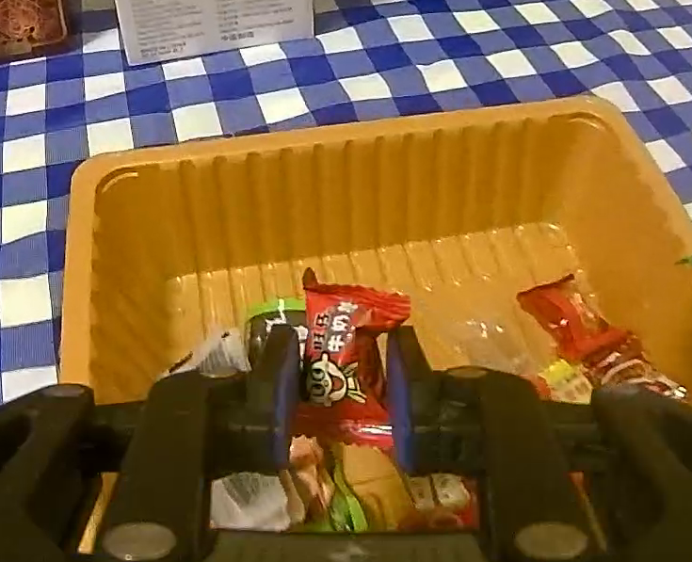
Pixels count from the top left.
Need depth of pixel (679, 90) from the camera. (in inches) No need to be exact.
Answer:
18
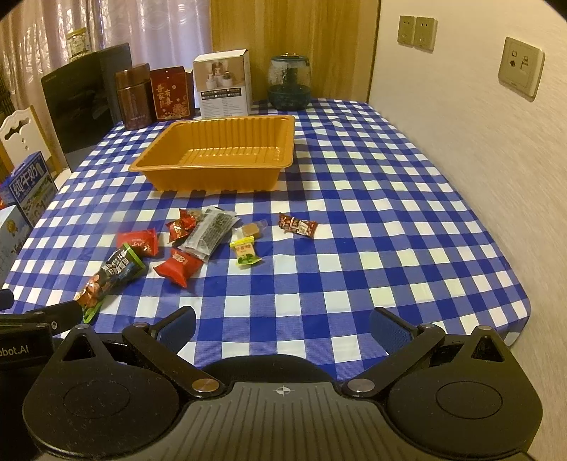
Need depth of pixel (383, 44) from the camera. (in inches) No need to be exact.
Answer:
23
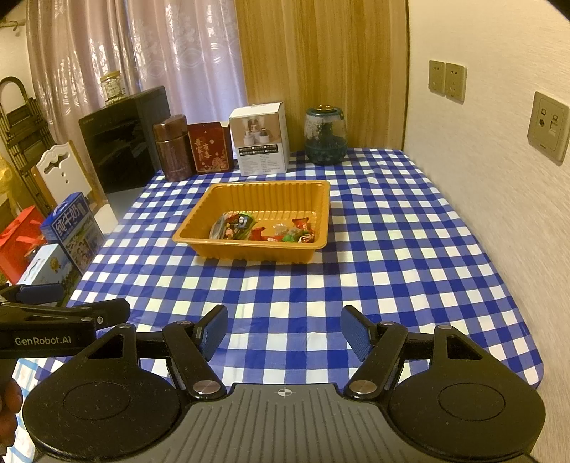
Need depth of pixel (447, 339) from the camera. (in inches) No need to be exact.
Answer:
3
